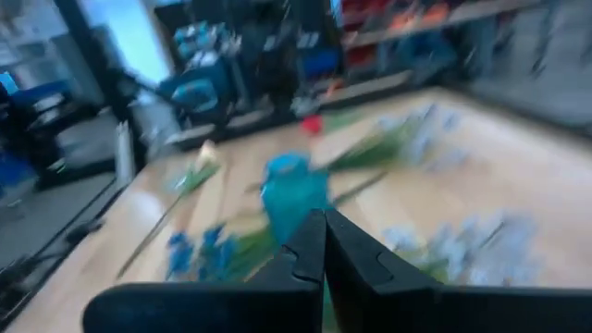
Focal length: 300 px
Measured from the camera, the closer of point (88, 251) and point (129, 165) is point (88, 251).
Along the camera's viewing axis, point (289, 194) is 8.3 in out.
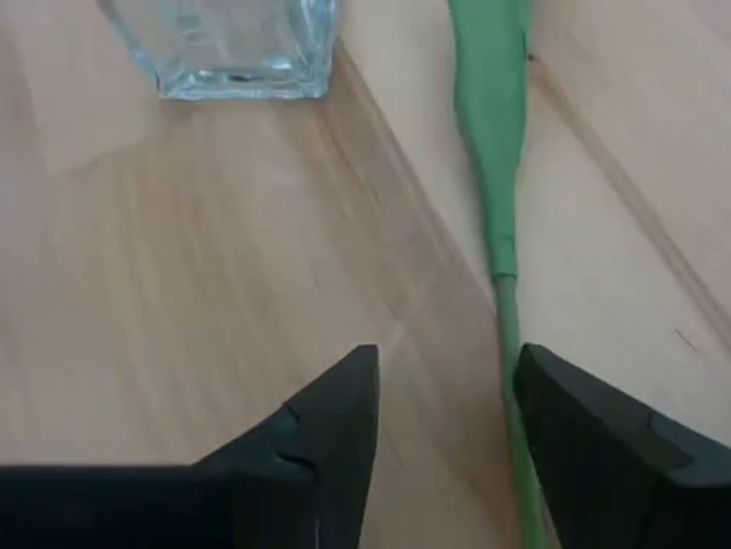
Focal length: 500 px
Measured from the camera, the closer of point (302, 87) and point (629, 327) is point (629, 327).
Along the camera's viewing axis, point (482, 311) is 4.1 in out.
